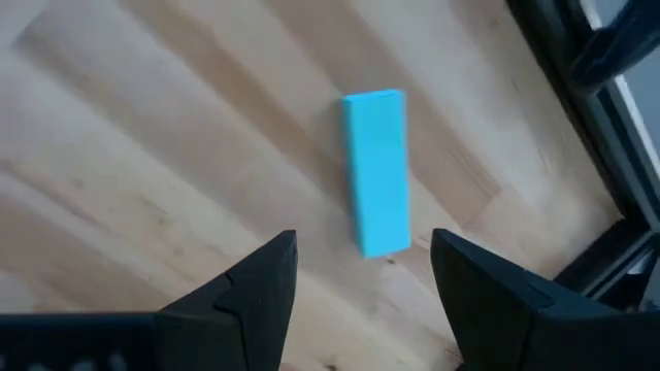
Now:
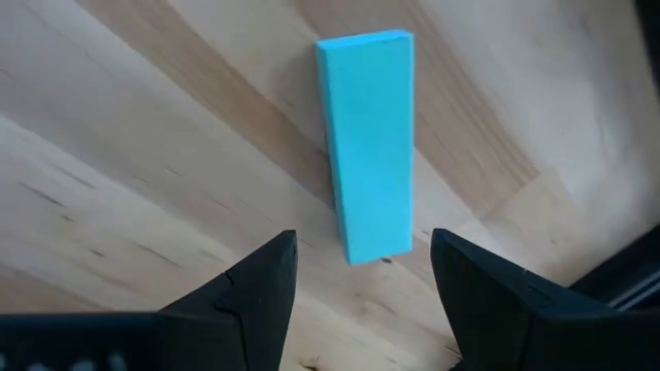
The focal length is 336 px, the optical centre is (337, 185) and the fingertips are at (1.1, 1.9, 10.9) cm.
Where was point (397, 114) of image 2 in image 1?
[396, 143]
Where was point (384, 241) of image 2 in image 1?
[390, 238]
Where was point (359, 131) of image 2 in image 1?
[372, 155]
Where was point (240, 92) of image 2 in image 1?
[290, 128]
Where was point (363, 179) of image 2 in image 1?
[375, 190]
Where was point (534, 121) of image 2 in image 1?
[492, 150]
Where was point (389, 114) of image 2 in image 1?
[391, 143]
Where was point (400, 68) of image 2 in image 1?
[396, 112]
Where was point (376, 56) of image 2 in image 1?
[381, 105]
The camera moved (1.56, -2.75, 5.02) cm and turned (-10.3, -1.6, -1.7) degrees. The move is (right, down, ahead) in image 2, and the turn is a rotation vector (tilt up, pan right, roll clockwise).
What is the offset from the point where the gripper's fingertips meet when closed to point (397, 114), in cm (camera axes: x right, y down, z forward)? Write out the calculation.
Match in image 1: (396, 143)
Lens distortion: small
Corrected for the turn = (396, 143) rotated by (10.3, 1.6, 1.7) degrees = (410, 81)
Disparity in y = 81 − 114 = -33 px
Pixels from centre = 81 − 185 = -104 px
Depth = (focal length × move down − pixels from centre × move ahead) / disparity = (336 × (-2.75) − (-104) × 5.02) / (-33) = (-924 − (-522.08)) / (-33) = -401.92 / (-33) = 12.2 cm
Right of the camera = (x − centre x) × depth / focal length = (397 − 337) × 12.2 / 336 = 2.2 cm
Down from the camera = (y − centre y) × depth / focal length = (114 − 185) × 12.2 / 336 = -2.6 cm
Offset = (right, down, depth) − fingertips = (2.2, -2.6, 12.2) − (1.1, 1.9, 10.9) = (1.1, -4.5, 1.3) cm
Would the fingertips close on that exact spot? no
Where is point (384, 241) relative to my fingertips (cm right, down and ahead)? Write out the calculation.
Match in image 1: (390, 238)
Lens distortion: small
Corrected for the turn = (390, 238) rotated by (10.3, 1.6, 1.7) degrees = (398, 179)
Disparity in y = 179 − 241 = -62 px
Pixels from centre = 179 − 185 = -6 px
Depth = (focal length × move down − pixels from centre × move ahead) / disparity = (336 × (-2.75) − (-6) × 5.02) / (-62) = (-924 − (-30.12)) / (-62) = -893.88 / (-62) = 14.4 cm
Right of the camera = (x − centre x) × depth / focal length = (384 − 337) × 14.4 / 336 = 2.0 cm
Down from the camera = (y − centre y) × depth / focal length = (241 − 185) × 14.4 / 336 = 2.4 cm
Offset = (right, down, depth) − fingertips = (2.0, 2.4, 14.4) − (1.1, 1.9, 10.9) = (0.9, 0.5, 3.5) cm
Would the fingertips close on that exact spot? no
